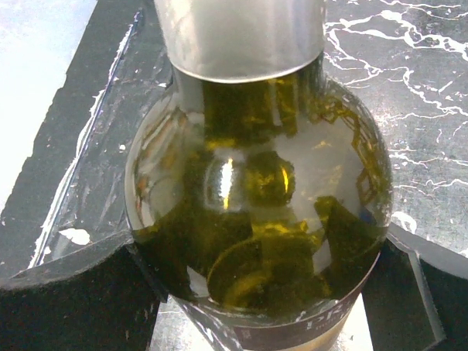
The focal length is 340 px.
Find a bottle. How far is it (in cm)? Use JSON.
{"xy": [257, 184], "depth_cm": 7.4}
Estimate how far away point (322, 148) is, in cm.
7.8
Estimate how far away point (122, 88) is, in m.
0.353
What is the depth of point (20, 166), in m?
0.330
